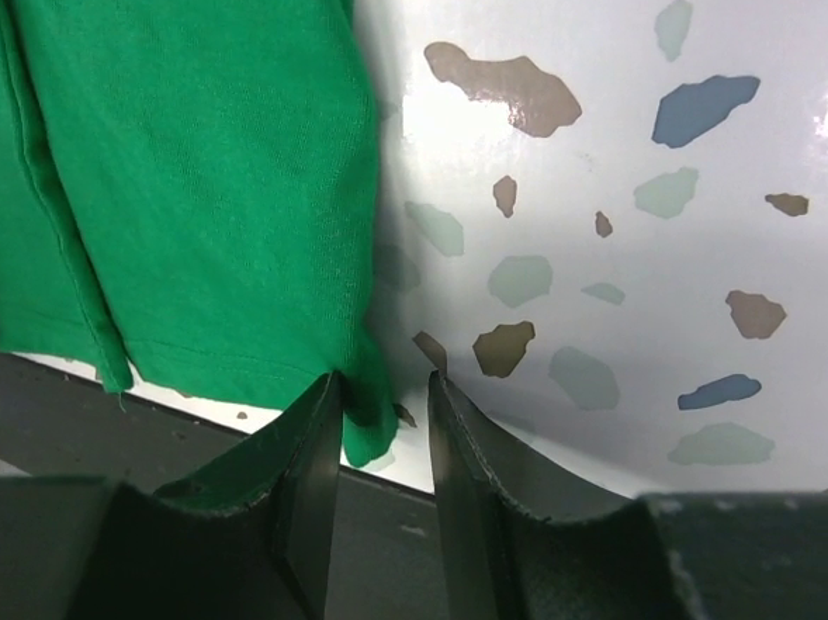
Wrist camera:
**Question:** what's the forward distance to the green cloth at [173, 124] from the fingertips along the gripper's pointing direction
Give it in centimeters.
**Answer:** 4.3

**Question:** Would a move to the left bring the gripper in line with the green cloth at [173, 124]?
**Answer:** yes

